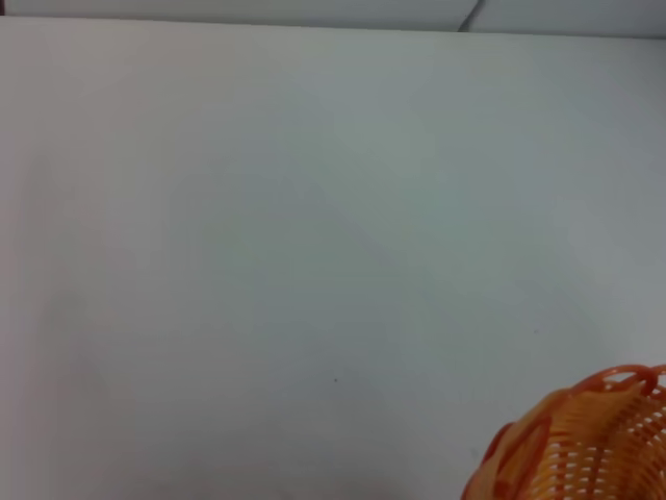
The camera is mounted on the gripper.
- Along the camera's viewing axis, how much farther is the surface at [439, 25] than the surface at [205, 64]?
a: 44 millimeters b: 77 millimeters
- b
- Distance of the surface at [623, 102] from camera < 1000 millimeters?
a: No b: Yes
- b
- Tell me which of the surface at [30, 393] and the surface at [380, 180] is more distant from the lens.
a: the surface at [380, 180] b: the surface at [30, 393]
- a
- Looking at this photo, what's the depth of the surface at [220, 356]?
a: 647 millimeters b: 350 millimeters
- b
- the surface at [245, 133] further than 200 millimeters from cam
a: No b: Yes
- b
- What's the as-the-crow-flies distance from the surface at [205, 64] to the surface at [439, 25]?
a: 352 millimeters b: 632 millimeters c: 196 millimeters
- c
